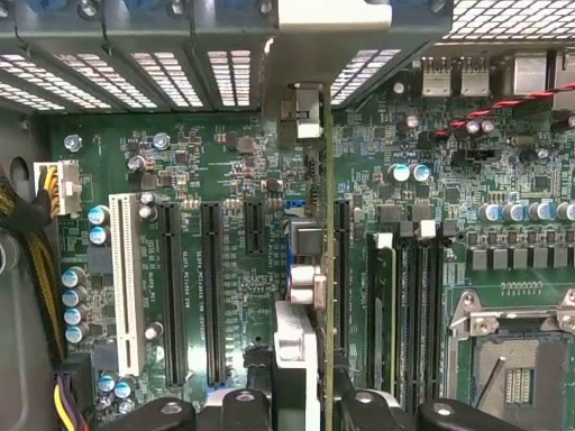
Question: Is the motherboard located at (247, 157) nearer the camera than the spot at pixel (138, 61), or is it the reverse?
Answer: The spot at pixel (138, 61)

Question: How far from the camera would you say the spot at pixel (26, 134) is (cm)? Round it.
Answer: Approximately 20 centimeters

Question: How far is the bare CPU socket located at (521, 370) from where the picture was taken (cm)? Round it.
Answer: Approximately 23 centimeters

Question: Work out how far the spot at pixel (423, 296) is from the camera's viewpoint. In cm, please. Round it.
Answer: Approximately 22 centimeters

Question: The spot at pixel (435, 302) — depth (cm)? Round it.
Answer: Approximately 22 centimeters

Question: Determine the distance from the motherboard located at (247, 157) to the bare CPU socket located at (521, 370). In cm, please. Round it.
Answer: Approximately 18 centimeters

